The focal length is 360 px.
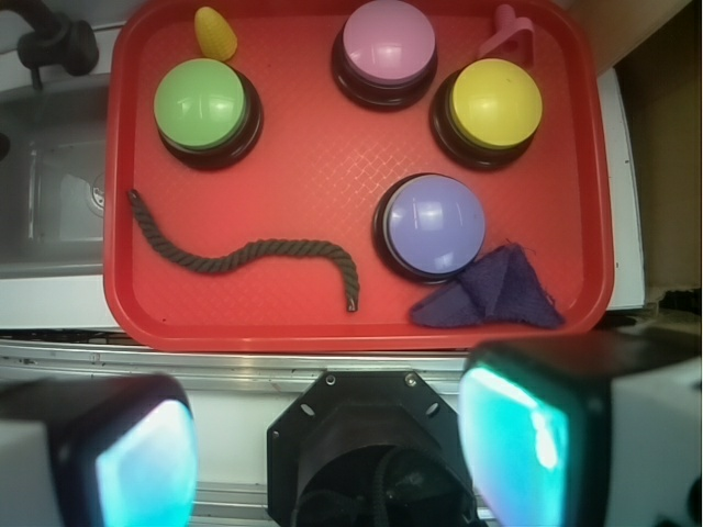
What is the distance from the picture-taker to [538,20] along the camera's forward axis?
31.0 cm

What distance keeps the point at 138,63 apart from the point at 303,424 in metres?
0.34

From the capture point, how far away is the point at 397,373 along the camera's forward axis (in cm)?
28.3

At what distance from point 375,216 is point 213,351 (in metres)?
0.17

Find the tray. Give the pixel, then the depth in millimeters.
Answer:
(320, 165), 305 millimeters

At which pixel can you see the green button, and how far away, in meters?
[200, 104], 0.273 meters

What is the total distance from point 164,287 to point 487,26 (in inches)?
14.39

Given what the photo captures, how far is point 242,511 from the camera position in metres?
0.28

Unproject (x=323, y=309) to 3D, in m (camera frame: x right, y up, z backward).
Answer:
(-0.009, -0.033, -0.298)

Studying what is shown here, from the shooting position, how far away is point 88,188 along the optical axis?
311 mm

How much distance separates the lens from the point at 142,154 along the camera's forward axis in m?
0.30

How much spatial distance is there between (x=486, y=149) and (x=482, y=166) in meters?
0.02

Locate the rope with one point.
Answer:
(221, 262)

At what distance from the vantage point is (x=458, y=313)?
0.28 metres

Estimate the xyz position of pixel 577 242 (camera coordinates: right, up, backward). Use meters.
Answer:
(0.210, 0.023, -0.303)

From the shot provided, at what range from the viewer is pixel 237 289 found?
0.980ft

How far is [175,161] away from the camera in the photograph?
304 millimetres
